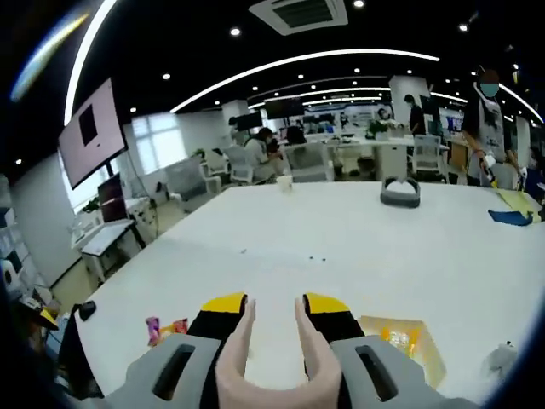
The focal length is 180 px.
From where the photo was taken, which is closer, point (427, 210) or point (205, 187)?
point (427, 210)

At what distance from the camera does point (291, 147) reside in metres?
1.766

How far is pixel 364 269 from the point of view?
0.358 meters

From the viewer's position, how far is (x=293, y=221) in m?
0.617

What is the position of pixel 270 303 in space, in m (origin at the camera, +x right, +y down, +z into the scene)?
(-0.010, 0.187, 0.332)

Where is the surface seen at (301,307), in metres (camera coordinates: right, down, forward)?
(0.014, 0.052, 0.088)

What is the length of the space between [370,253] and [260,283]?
0.907ft

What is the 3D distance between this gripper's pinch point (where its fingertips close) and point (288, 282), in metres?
0.270

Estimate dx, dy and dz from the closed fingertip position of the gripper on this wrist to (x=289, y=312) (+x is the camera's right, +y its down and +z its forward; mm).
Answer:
(17, 136, 177)

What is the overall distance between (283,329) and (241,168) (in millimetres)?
2324

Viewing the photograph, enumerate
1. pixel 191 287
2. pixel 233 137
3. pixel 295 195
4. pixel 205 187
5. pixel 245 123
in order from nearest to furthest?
1. pixel 191 287
2. pixel 295 195
3. pixel 205 187
4. pixel 245 123
5. pixel 233 137

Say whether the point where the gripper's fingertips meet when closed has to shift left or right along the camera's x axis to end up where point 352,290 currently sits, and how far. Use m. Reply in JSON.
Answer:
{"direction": "right", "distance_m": 0.143}

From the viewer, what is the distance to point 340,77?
13.718 feet

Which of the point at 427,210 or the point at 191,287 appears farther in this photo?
the point at 427,210

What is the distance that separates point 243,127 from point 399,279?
406.2 centimetres

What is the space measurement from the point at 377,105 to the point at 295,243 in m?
6.018

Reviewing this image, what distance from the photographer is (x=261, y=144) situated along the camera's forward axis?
2.194 m

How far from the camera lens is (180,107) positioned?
14.404ft

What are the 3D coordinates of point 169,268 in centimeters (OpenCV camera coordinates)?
(-33.6, 18.4, 48.6)

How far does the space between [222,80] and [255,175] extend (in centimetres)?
289.9

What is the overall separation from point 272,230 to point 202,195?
169.0 centimetres

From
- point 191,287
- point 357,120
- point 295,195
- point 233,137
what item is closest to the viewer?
point 191,287

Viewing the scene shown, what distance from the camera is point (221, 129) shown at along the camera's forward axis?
19.350 ft

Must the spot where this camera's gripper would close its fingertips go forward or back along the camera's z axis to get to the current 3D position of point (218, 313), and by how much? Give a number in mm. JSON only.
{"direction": "back", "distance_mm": 52}

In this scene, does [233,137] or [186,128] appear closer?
[233,137]

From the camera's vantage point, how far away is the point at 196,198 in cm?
190.1

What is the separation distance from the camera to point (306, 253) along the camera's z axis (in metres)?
0.456
